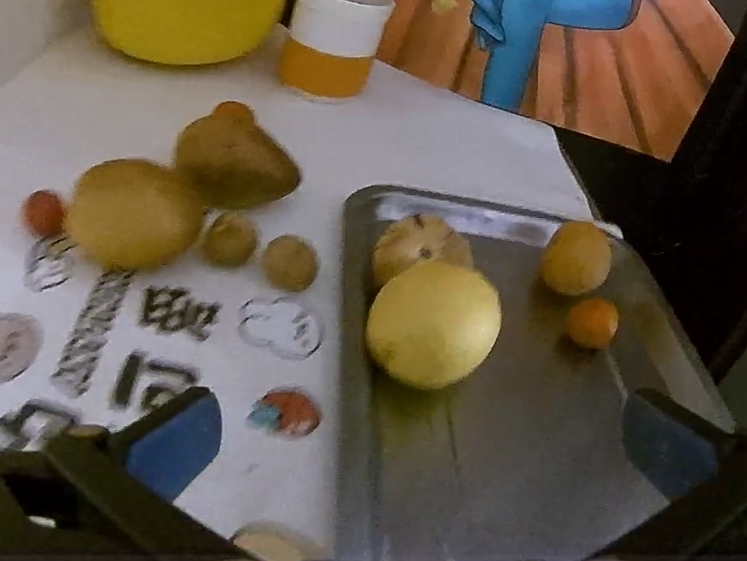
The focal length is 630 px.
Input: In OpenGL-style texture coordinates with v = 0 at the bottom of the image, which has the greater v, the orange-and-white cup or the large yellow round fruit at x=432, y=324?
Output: the orange-and-white cup
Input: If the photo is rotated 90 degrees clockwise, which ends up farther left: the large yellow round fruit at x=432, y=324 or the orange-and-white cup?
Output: the large yellow round fruit
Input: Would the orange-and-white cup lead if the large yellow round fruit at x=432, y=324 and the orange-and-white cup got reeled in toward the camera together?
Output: no
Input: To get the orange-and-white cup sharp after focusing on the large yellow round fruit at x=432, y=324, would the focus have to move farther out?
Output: yes
